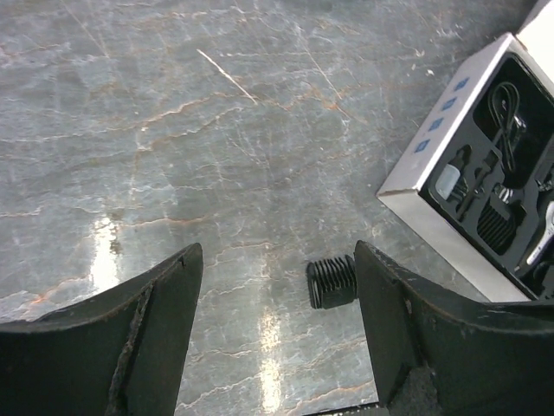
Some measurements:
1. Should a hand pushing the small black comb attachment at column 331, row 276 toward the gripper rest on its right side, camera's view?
Yes.
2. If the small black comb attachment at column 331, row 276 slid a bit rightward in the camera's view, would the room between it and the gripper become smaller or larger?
Larger.
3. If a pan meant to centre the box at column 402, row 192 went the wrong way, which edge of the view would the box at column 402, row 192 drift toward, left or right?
Right.
